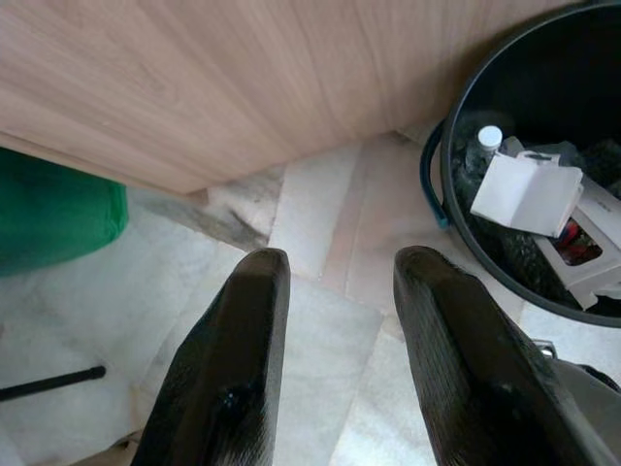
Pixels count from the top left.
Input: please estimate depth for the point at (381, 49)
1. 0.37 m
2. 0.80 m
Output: 1.
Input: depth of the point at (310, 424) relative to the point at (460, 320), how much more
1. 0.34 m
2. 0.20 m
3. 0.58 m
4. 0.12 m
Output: 3.
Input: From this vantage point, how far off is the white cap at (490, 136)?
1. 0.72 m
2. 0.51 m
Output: 2.
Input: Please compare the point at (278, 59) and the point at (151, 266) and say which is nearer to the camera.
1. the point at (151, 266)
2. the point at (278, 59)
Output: 2.
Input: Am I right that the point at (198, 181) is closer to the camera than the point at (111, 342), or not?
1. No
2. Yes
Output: 2.
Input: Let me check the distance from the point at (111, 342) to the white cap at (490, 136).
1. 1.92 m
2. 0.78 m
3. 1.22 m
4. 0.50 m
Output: 2.
